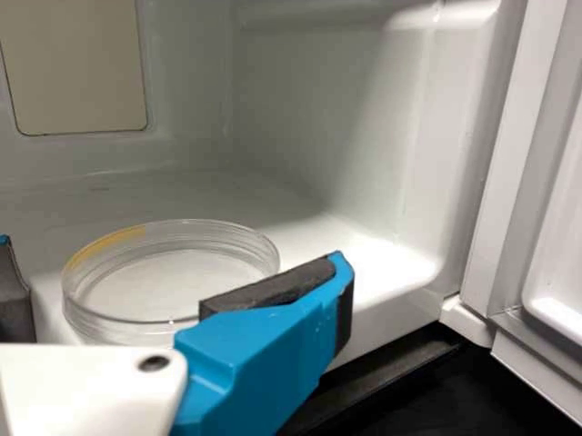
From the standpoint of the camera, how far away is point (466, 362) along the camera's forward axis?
243mm

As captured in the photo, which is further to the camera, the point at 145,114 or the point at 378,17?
the point at 145,114

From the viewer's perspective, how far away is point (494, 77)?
0.18m

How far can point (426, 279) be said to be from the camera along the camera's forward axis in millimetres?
221

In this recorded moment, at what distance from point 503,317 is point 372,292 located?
64 millimetres

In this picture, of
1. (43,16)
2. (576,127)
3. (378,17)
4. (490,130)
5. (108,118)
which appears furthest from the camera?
(108,118)

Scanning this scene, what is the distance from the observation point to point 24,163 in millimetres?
331

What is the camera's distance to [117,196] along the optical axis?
1.065 ft

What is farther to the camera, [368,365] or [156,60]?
[156,60]

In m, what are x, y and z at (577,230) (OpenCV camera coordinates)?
(0.115, 0.006, 0.163)

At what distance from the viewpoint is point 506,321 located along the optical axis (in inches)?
7.85

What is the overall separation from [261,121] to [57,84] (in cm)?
16.4

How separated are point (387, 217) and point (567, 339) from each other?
0.352 ft

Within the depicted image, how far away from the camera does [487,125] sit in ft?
0.63

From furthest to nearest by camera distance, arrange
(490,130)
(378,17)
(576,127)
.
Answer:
(378,17), (490,130), (576,127)

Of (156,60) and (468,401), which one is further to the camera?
(156,60)

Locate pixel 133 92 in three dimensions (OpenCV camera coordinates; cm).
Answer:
(-13.5, -10.7, 35.9)

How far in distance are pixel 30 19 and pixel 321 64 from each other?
0.22 metres

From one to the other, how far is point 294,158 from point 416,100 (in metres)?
0.13

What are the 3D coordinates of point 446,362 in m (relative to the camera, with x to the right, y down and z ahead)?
(0.092, 0.086, 0.238)

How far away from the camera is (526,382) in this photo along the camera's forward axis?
195mm

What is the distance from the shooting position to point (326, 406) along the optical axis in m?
0.20

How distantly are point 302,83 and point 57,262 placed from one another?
0.20 m
